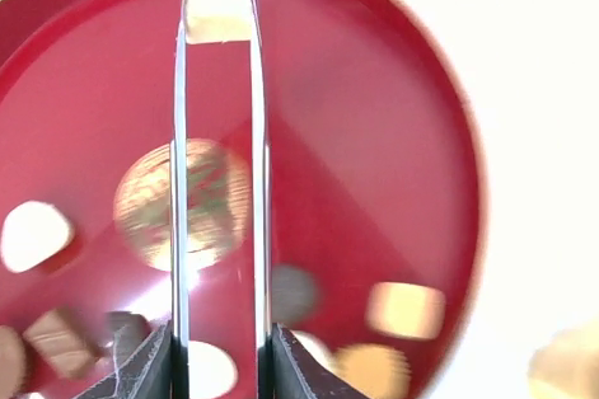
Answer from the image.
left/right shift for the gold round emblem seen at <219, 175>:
2 mm left
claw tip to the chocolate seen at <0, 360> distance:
152 mm
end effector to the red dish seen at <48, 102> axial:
176 mm
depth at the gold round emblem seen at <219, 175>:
263 mm
